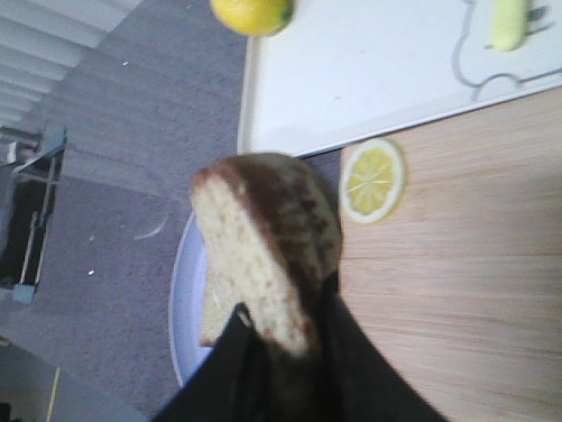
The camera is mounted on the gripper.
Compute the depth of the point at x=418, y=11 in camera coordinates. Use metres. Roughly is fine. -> That's 0.39 metres.
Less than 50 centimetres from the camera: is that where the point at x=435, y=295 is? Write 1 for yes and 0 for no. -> 1
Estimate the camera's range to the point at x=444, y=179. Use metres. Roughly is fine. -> I'd estimate 0.33 metres.
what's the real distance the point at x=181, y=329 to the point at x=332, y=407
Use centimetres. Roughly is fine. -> About 47 centimetres apart.
